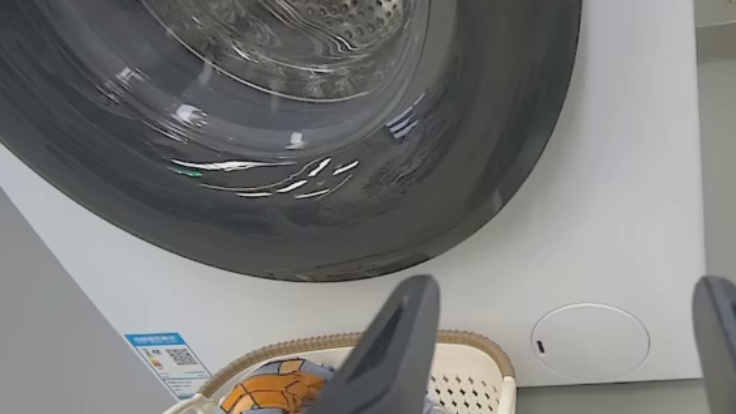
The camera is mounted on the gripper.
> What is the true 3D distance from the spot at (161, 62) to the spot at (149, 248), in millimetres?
163 millimeters
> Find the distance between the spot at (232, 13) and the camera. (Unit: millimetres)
502 millimeters
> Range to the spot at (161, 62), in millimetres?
521 millimeters
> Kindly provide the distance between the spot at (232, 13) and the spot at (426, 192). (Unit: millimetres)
199 millimeters
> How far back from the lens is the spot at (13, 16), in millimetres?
498 millimeters
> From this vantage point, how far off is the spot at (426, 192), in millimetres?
431 millimeters
